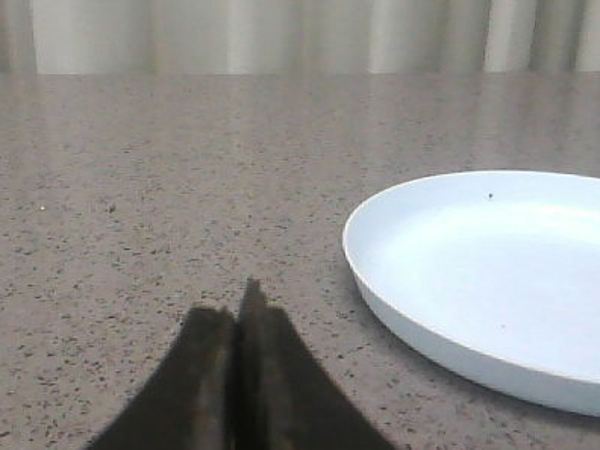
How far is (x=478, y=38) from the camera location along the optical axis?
712 mm

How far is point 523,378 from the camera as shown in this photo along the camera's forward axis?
0.810 feet

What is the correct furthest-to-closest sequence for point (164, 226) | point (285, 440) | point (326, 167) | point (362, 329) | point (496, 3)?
point (496, 3) → point (326, 167) → point (164, 226) → point (362, 329) → point (285, 440)

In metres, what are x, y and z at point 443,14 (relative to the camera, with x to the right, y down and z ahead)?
(0.134, -0.198, 0.705)

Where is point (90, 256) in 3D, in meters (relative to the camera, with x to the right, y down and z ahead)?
(-0.098, 0.015, 0.343)

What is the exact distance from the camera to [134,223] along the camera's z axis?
37.7 cm

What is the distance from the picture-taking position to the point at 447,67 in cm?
72.4

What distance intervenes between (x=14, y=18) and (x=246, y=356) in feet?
2.151

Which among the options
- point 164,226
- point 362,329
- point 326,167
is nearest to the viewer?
point 362,329

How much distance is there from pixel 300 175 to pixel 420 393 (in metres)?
0.213

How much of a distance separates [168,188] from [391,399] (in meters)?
0.214

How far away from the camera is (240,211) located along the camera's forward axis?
0.395 m

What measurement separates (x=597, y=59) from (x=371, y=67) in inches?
8.24

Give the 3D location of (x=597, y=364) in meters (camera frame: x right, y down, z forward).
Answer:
(0.106, 0.050, 0.280)

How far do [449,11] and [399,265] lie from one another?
0.436 metres

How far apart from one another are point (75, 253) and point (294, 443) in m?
0.286

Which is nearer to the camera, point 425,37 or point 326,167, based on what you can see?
point 326,167

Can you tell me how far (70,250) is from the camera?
0.347m

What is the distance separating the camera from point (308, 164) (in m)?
0.468

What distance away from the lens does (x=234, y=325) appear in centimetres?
11.8

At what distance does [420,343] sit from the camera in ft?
0.884

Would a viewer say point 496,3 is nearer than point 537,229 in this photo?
No

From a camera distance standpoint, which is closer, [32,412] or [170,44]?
[32,412]
